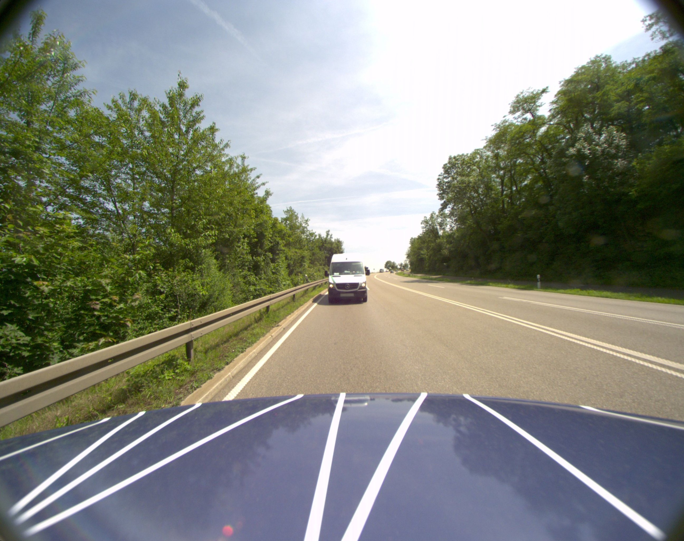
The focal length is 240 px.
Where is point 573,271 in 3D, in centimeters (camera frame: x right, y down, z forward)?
(2053, -10, 2145)

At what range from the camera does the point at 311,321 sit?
8.17m

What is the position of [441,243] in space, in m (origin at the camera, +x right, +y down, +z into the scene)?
(22.52, -6.70, 55.16)

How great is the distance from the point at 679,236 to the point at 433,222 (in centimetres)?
4235

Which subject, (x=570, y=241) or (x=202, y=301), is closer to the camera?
(x=202, y=301)

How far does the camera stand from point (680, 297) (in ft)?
39.8

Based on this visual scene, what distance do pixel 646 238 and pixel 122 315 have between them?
3024cm

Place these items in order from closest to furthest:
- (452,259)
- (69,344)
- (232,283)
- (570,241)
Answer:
(69,344) < (232,283) < (570,241) < (452,259)

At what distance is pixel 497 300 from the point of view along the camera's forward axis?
12.1 m

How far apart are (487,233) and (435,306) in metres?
30.9

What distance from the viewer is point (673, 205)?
14902 mm

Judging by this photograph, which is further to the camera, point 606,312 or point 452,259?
point 452,259

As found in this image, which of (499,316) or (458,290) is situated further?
(458,290)

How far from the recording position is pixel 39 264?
3.17 meters

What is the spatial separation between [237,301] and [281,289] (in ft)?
19.2

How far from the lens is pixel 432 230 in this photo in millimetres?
59530

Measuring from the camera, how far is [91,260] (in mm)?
4574

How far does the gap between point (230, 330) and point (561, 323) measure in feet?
29.5

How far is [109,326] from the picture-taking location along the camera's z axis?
4363 mm

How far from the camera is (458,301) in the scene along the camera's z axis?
1235 cm

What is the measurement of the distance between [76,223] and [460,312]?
11659mm

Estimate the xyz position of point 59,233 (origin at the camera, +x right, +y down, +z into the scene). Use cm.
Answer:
(-488, -68, 414)

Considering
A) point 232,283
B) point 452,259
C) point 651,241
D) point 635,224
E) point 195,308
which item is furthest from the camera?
point 452,259
